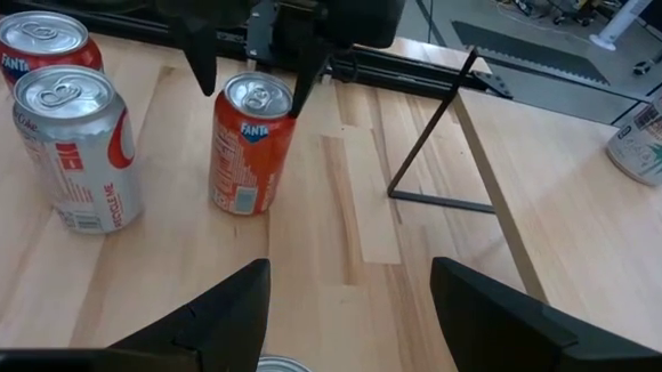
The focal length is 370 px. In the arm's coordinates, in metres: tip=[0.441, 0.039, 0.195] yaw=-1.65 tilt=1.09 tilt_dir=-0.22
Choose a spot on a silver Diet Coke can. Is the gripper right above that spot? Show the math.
Silver Diet Coke can: at (78, 148)
Spot straight below the gripper: (297, 364)
Gap right in the picture ≈ -0.143 m
Gap up in the picture ≈ 0.122 m
Picture right, in the arm's axes = (cos(yaw), sin(yaw)) = (cos(-1.65), sin(-1.65)) = (-0.079, -0.997)
Picture up, in the arm's axes = (-sin(yaw), cos(yaw)) = (0.997, -0.079)
Move = gap right × picture right + gap up × picture up = -0.143 × (-0.079, -0.997) + 0.122 × (0.997, -0.079) = (0.133, 0.133) m
New position = tip + move = (0.441, 0.039) + (0.133, 0.133) = (0.574, 0.172) m
Length of the move = √(0.133² + 0.133²) = 0.188 m
Lined up (within 0.02 m)? 0.188 ≥ 0.02, so no
